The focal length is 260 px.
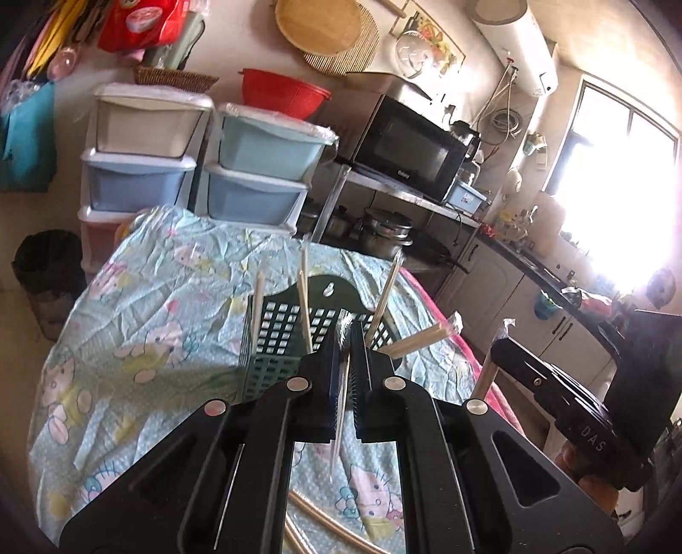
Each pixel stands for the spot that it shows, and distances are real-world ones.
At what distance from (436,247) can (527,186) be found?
3.455 feet

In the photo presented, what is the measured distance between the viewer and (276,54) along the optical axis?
700 mm

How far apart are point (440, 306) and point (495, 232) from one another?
2.457 feet

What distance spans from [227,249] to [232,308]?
0.612 feet

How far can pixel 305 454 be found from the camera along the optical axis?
246 millimetres

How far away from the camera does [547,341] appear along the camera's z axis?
1.159 m

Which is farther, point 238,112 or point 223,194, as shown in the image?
point 223,194

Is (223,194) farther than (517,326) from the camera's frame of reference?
No

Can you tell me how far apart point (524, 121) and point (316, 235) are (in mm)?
1837

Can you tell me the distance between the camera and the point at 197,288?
0.397 metres

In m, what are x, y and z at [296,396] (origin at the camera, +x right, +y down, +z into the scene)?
(-0.013, 0.037, 0.070)

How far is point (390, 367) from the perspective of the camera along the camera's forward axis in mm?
87

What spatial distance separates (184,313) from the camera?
0.341 m

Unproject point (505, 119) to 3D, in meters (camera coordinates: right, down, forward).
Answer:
(1.189, -1.090, 1.376)

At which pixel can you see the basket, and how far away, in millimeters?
(272, 336), 305 millimeters

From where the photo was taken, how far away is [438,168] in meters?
0.850

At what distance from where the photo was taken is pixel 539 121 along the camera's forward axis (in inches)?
54.86

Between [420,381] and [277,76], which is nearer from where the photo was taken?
[420,381]
